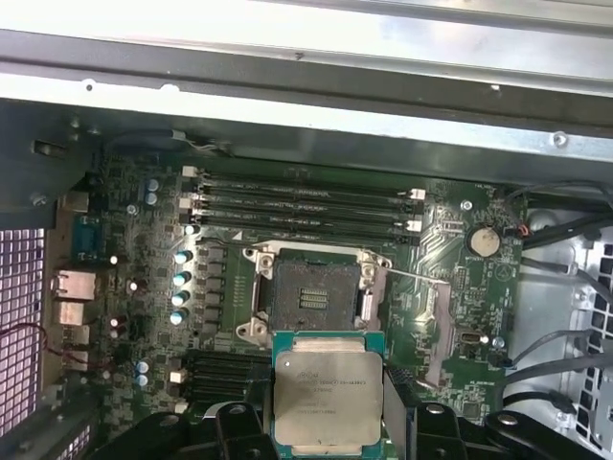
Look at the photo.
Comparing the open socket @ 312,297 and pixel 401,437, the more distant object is the open socket @ 312,297.
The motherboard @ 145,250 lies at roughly 261 millimetres from the camera.
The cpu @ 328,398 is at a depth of 151 millimetres.
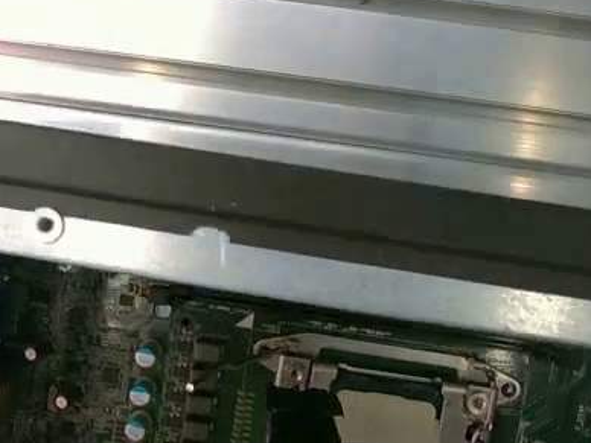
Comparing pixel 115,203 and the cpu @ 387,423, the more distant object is the cpu @ 387,423.
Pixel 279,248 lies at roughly 83 millimetres from the camera.
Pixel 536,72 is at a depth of 254 millimetres.
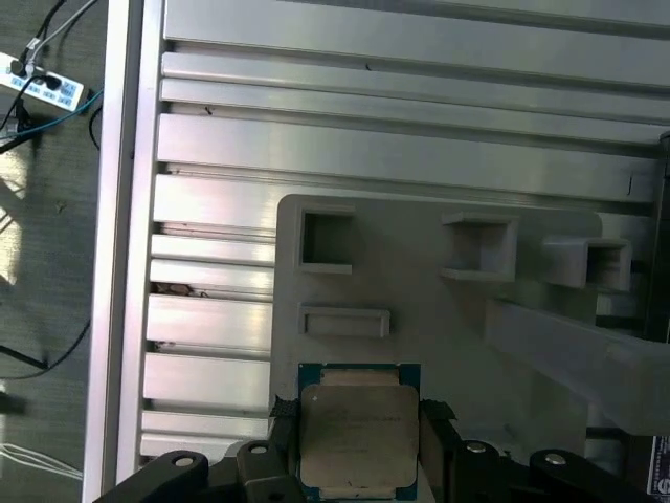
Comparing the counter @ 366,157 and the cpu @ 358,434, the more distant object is the counter.
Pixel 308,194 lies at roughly 271 millimetres from the camera.
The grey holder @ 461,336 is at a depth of 276 millimetres.
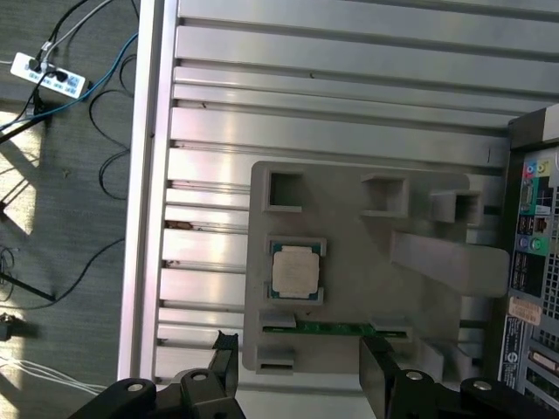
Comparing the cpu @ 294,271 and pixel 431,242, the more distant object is the cpu @ 294,271.
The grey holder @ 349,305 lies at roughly 343 millimetres from the camera.
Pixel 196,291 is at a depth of 345 millimetres.
